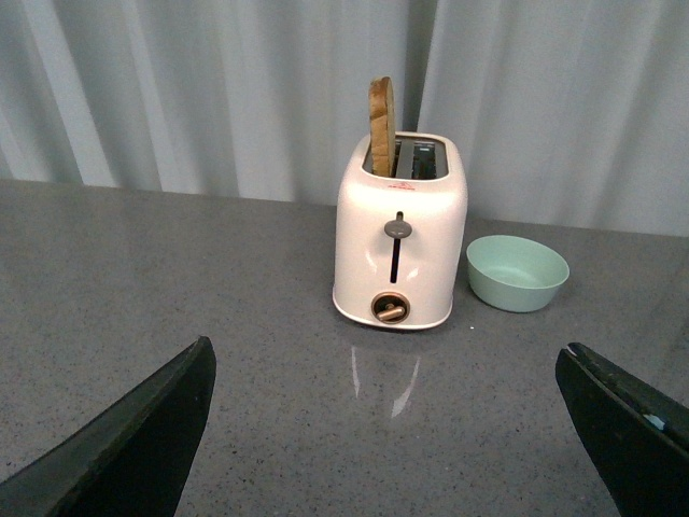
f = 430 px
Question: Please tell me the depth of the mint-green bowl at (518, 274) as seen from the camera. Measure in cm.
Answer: 56.5 centimeters.

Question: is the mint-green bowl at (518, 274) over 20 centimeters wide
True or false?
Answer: False.

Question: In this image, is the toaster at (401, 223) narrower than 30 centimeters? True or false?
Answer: True.

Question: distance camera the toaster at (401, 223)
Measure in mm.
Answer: 371 millimeters.

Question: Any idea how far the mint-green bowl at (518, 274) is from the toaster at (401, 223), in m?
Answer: 0.269 meters.

